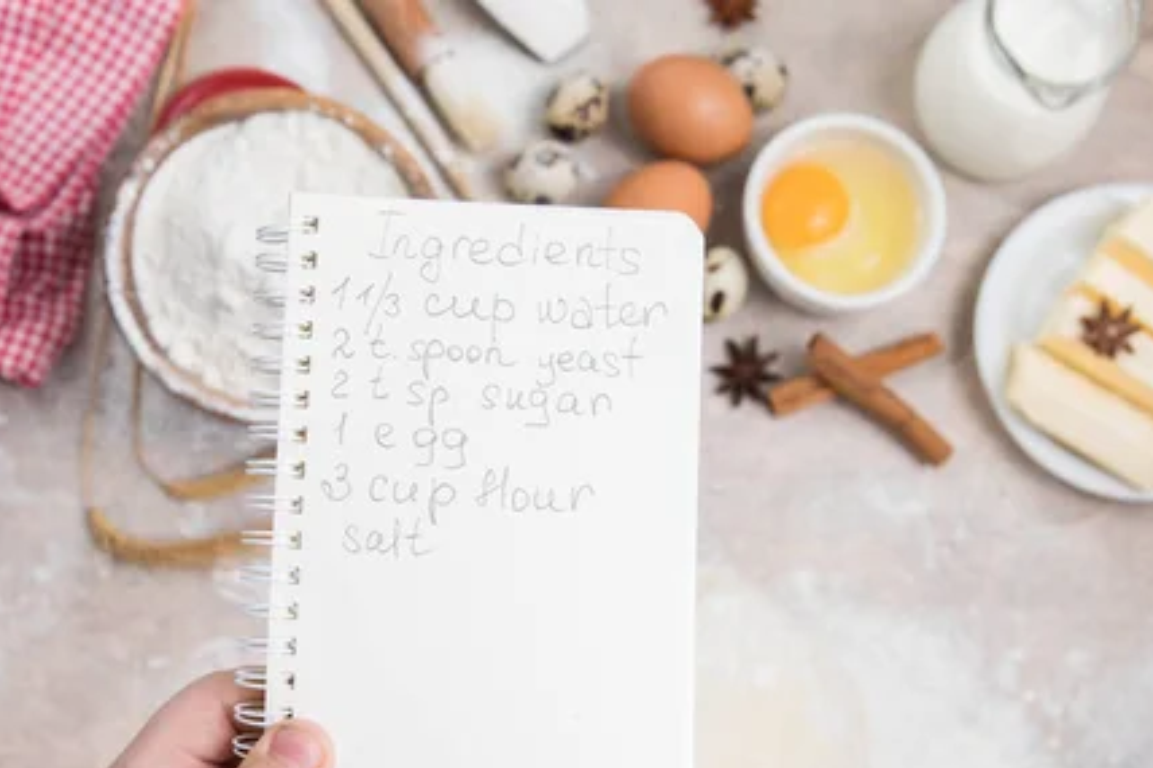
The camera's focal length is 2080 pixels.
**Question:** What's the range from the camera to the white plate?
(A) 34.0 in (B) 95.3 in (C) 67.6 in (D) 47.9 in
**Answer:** A

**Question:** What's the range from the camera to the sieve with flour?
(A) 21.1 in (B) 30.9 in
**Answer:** B

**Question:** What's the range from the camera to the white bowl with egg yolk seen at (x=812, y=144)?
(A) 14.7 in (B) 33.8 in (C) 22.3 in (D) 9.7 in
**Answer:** B

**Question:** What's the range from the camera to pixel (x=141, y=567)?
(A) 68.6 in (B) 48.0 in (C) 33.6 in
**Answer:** C

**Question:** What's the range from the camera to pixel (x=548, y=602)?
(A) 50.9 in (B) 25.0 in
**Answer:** B

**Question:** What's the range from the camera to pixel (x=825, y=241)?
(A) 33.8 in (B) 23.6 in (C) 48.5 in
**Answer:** A

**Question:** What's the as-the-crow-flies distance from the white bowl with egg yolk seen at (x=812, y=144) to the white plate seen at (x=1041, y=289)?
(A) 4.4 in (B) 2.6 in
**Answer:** A

